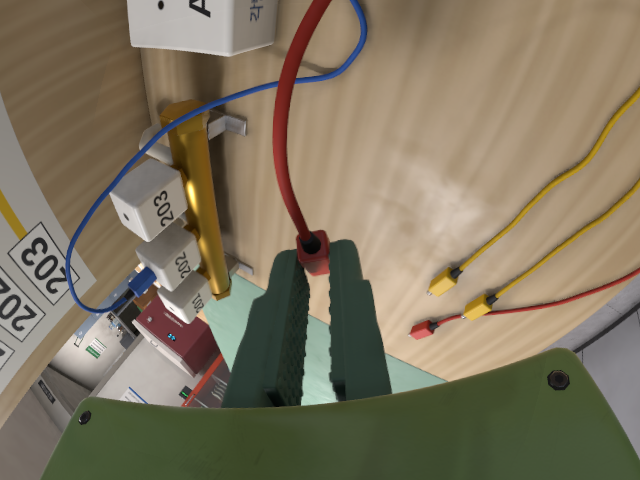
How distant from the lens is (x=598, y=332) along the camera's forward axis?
1.07 meters

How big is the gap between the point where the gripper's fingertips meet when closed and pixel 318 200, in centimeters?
12.5

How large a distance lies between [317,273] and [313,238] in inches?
1.27

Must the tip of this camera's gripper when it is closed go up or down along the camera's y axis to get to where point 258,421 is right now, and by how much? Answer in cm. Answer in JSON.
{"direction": "down", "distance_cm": 2.6}

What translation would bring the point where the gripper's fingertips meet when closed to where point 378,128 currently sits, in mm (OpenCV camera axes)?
(40, -80, 47)

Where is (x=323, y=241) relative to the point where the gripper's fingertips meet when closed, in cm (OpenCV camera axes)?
(0.1, -0.4, -2.6)

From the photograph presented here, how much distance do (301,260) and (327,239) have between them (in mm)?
14

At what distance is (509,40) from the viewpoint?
11.6 cm

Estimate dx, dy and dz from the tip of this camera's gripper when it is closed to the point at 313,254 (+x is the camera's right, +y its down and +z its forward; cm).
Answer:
(-0.3, 0.2, -2.7)

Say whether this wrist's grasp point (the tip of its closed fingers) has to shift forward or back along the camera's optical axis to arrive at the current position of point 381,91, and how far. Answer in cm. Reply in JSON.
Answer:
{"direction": "forward", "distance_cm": 2.9}

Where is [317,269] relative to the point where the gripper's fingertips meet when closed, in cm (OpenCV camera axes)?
(-0.1, 0.9, -1.4)

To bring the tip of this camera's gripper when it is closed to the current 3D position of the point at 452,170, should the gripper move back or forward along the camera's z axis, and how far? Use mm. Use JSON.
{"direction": "forward", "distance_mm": 40}

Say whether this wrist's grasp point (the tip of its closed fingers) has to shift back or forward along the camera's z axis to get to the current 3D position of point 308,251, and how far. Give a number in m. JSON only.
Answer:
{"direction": "back", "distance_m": 0.030}

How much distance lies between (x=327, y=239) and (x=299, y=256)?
0.01 meters

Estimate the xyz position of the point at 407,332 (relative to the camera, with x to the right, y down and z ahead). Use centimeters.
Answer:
(10.2, 10.8, 33.1)

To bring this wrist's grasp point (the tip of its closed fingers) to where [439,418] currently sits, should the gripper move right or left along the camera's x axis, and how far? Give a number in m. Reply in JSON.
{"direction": "right", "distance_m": 0.018}

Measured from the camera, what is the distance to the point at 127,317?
4656 millimetres

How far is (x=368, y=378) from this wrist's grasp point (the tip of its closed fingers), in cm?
9.0

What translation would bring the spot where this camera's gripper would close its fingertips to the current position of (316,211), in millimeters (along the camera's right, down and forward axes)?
(-3, -30, 129)

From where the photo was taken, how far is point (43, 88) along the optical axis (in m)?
0.16
